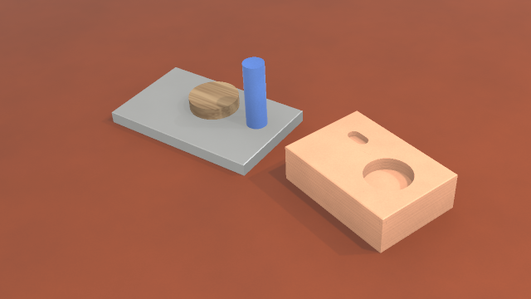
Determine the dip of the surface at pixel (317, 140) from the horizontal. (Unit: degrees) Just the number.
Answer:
0
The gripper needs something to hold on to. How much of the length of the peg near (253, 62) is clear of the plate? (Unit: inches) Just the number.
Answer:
1.7
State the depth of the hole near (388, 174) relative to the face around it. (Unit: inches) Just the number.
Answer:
0.3
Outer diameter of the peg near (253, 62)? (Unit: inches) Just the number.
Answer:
0.5
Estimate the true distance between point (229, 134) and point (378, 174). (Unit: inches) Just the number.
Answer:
4.0
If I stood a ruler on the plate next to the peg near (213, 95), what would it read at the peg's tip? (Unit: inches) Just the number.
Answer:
0.3
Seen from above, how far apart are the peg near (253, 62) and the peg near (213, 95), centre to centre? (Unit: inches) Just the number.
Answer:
1.4
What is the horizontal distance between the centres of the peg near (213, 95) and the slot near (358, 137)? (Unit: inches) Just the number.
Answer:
4.2
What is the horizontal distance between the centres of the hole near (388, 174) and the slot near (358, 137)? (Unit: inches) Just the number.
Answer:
1.4
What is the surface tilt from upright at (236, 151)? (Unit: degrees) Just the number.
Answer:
90
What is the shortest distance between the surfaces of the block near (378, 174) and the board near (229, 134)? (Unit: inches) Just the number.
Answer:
0.9
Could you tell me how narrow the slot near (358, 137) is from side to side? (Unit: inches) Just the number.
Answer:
0.3
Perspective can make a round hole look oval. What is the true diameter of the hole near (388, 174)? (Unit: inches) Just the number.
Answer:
1.1
